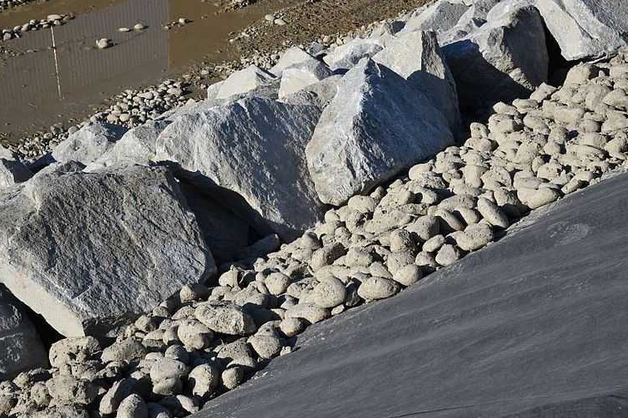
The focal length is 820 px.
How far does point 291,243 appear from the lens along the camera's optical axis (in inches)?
180

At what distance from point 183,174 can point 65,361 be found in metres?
1.26

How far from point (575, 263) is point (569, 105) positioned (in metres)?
2.11

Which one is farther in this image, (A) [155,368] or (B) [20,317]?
(B) [20,317]

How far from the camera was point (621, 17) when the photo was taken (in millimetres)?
5819

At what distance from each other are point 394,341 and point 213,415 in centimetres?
79

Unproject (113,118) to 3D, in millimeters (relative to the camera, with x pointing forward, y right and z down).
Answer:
(7996, -1963, -886)

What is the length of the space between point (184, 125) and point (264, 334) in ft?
4.83

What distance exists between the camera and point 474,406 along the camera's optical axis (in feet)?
8.20

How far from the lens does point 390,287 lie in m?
3.75

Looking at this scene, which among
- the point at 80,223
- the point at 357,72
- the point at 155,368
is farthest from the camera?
the point at 357,72

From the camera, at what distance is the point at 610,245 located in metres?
3.28

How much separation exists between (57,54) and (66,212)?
584 cm

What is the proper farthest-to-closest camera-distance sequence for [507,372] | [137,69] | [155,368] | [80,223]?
[137,69] → [80,223] → [155,368] → [507,372]

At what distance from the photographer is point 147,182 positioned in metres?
4.32

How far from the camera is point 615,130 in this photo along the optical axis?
183 inches

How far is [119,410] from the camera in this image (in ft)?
10.7

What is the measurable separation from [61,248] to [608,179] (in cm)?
275

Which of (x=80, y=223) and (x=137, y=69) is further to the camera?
(x=137, y=69)

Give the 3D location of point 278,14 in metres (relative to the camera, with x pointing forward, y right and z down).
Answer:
(10.07, -0.44, -2.40)

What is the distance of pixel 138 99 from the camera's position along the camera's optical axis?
27.3 feet

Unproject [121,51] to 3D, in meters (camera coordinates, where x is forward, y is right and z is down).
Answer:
(9.45, -2.23, -1.83)
